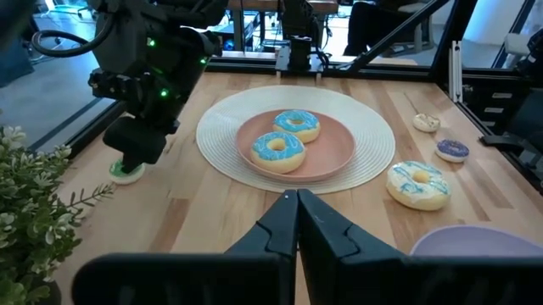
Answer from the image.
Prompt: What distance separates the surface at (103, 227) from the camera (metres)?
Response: 0.338

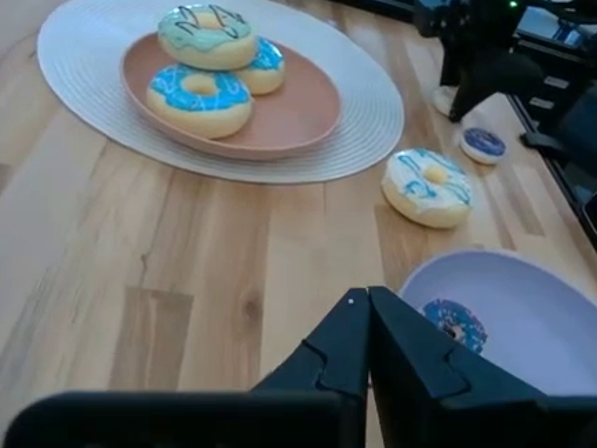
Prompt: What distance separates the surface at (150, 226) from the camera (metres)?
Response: 0.309

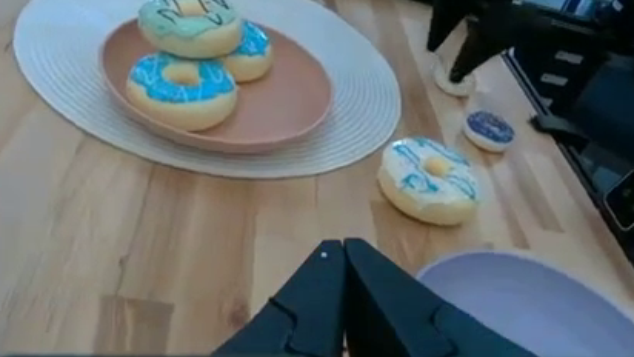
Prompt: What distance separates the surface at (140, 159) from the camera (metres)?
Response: 0.354

